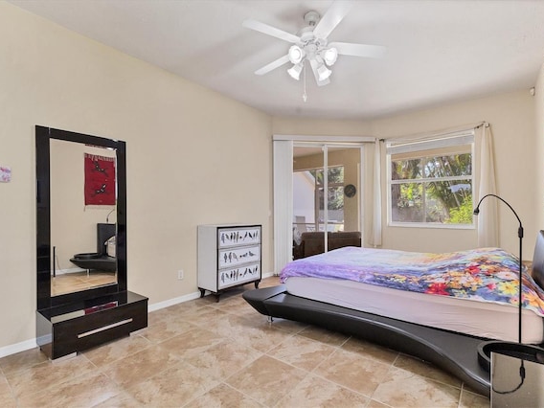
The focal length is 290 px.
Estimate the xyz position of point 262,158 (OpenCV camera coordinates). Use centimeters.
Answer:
(-15, -78, 490)

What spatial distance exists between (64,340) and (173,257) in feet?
4.72

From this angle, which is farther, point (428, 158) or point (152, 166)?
point (428, 158)

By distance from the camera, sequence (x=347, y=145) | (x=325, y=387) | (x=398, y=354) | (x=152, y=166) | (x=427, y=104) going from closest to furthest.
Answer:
1. (x=325, y=387)
2. (x=398, y=354)
3. (x=152, y=166)
4. (x=427, y=104)
5. (x=347, y=145)

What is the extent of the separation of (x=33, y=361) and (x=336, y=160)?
4.79m

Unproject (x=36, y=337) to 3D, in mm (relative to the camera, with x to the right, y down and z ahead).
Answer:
(-1987, 1132, 2498)

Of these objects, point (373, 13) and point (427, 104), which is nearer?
point (373, 13)

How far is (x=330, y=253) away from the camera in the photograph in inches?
133

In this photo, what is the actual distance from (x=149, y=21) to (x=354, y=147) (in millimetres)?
3904

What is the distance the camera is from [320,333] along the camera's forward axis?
105 inches

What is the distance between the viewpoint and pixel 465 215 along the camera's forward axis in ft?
14.6

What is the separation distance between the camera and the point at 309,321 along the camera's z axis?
260 centimetres

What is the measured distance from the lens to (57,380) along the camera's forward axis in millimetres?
1996

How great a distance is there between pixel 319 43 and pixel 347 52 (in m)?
0.26

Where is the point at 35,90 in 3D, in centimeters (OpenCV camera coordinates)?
(-204, -98, 255)

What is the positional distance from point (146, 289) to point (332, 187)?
353cm

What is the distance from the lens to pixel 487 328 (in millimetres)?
1872

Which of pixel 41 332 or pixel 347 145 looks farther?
pixel 347 145

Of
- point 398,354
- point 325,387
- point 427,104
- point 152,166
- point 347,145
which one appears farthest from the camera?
point 347,145

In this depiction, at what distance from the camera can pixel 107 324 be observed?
2.48m

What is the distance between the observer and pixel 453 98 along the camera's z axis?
4.20 metres

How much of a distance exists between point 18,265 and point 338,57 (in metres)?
3.59

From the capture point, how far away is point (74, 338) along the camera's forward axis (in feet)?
7.50
